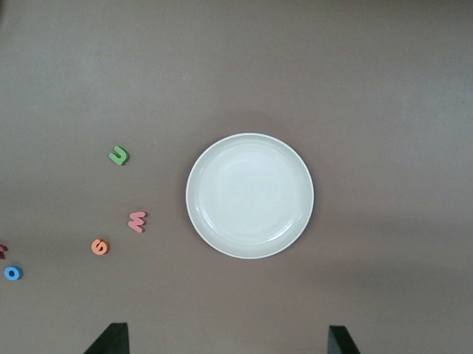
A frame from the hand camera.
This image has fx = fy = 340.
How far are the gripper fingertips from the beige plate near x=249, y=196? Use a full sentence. The distance from the fingertips to the beige plate near x=249, y=196 is 39.4 cm.
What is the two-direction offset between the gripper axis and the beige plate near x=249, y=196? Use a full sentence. It's 0.7 cm to the right and 3.5 cm up in the gripper's frame.
